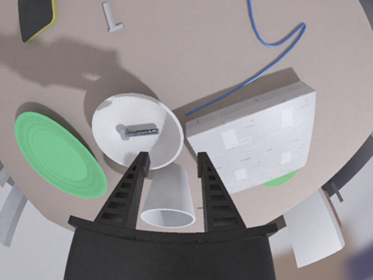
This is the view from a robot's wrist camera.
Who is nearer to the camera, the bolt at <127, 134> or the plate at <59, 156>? It's the bolt.
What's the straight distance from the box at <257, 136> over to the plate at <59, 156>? Roughly 33.3 centimeters in a straight line.
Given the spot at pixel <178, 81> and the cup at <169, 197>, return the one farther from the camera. The cup at <169, 197> is the farther one.
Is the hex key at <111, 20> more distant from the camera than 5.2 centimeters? Yes.
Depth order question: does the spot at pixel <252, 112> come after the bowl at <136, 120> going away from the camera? No.
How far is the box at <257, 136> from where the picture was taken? Somewhere near 16.0 centimeters.
